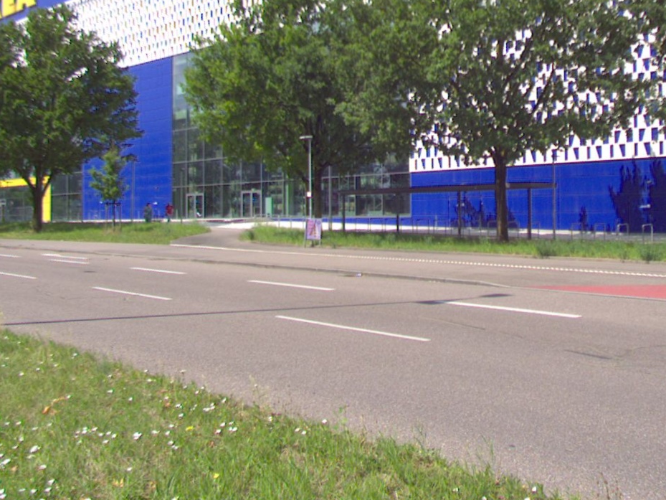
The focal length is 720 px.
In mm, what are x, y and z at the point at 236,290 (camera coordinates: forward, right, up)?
(15802, -1990, -812)

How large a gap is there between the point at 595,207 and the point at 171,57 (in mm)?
45097

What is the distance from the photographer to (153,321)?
1056 cm

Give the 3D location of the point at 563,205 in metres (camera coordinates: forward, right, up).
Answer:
(40.94, 13.66, 2.50)

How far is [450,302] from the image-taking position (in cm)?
1328

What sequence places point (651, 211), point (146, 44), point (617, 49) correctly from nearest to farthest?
point (617, 49) < point (651, 211) < point (146, 44)

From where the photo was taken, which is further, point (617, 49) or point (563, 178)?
point (563, 178)

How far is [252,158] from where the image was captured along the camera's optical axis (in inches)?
1576

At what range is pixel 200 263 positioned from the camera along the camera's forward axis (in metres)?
26.0

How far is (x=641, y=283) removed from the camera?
51.6 ft

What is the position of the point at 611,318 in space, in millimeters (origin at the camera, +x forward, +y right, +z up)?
(10571, 4241, -1043)

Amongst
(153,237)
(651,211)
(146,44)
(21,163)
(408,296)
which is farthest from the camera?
(146,44)

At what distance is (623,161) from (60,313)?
3406 centimetres

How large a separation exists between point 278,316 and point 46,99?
4386cm

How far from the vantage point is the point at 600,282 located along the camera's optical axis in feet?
53.4

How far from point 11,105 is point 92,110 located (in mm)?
6111

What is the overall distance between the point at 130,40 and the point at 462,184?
141 feet

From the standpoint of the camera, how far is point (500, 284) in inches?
651

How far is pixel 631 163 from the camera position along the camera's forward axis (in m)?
37.8

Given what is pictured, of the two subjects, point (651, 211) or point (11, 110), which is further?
point (11, 110)

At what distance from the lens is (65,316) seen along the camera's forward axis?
36.0 ft

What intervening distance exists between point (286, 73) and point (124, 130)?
20.8 meters

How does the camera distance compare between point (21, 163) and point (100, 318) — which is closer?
point (100, 318)
